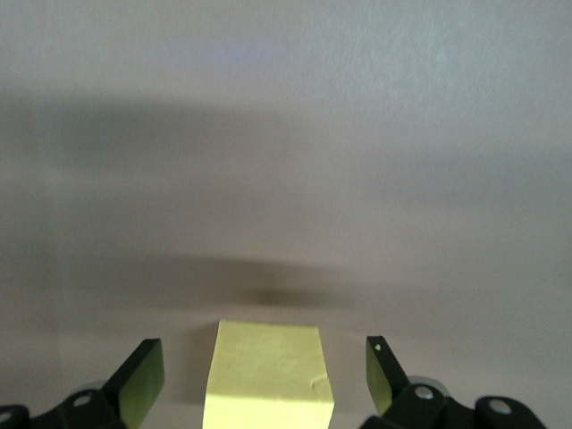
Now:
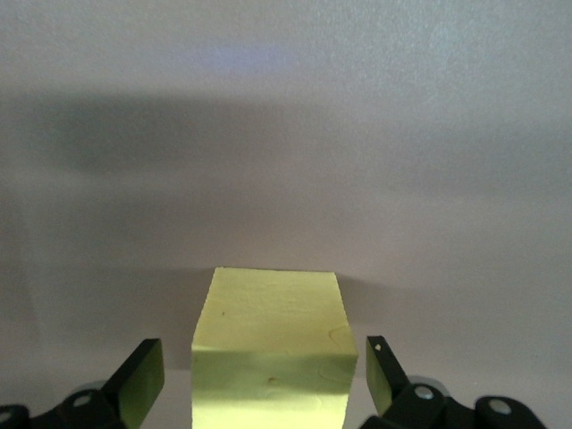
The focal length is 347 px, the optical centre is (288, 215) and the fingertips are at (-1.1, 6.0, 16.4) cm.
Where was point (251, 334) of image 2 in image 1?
[252, 385]
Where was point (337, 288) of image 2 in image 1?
[319, 342]
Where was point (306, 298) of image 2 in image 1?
[294, 351]
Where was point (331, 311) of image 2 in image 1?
[313, 365]
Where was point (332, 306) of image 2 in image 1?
[314, 360]
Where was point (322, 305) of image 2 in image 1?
[307, 359]
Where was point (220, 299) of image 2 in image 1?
[225, 353]
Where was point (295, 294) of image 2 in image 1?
[285, 348]
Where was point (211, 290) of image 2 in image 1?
[217, 343]
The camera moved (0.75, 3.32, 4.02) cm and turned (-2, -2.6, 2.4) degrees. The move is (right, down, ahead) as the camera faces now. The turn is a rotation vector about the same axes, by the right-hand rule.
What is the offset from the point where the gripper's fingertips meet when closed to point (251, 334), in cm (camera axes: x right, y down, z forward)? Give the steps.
Match in image 1: (252, 385)
Lens distortion: small
Without the rotation = (252, 385) rotated by (2, 2.6, -2.4) degrees = (275, 371)
Disparity in y = 371 - 334 = 37 px
Pixels from centre = 371 - 215 = 156 px
Depth = (focal length × move down - pixels from centre × move ahead) / disparity = (347 × 3.32 - 156 × 4.02) / 37 = (1152.04 - 627.12) / 37 = 524.92 / 37 = 14.2 cm
Right of the camera = (x - centre x) × depth / focal length = (251 - 288) × 14.2 / 347 = -1.5 cm
Down from the camera = (y - centre y) × depth / focal length = (334 - 215) × 14.2 / 347 = 4.9 cm
From the fingertips = (right, down, depth) - fingertips = (-1.5, 4.9, 14.2) - (-1.1, 6.0, 16.4) = (-0.4, -1.1, -2.2) cm
If I closed now, would that point be between the fingertips? maybe
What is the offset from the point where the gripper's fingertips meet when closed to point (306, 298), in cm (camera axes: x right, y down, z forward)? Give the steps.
Match in image 1: (294, 351)
Lens distortion: small
Without the rotation = (294, 351) rotated by (2, 2.6, -2.4) degrees = (315, 337)
Disparity in y = 337 - 298 = 39 px
Pixels from centre = 337 - 215 = 122 px
Depth = (focal length × move down - pixels from centre × move ahead) / disparity = (347 × 3.32 - 122 × 4.02) / 39 = (1152.04 - 490.44) / 39 = 661.6 / 39 = 17.0 cm
Right of the camera = (x - centre x) × depth / focal length = (306 - 288) × 17.0 / 347 = 0.9 cm
Down from the camera = (y - centre y) × depth / focal length = (298 - 215) × 17.0 / 347 = 4.1 cm
From the fingertips = (right, down, depth) - fingertips = (0.9, 4.1, 17.0) - (-1.1, 6.0, 16.4) = (2.0, -1.9, 0.6) cm
If I closed now, would that point be between the fingertips? no
